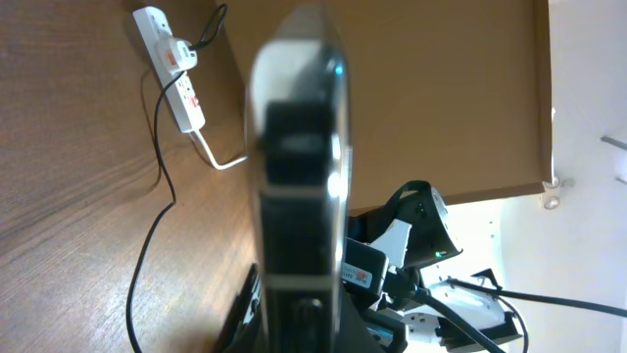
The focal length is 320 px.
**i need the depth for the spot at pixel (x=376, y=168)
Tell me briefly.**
949 millimeters.

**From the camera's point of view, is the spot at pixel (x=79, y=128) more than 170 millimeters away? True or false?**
true

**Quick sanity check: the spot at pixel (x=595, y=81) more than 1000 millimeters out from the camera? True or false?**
true

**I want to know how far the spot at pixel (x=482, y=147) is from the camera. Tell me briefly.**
The depth is 890 millimeters.

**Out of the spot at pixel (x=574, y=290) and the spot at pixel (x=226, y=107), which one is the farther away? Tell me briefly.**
The spot at pixel (x=574, y=290), by depth.

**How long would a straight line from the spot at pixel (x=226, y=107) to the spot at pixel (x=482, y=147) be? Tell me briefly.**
Around 703 millimeters, point to point.

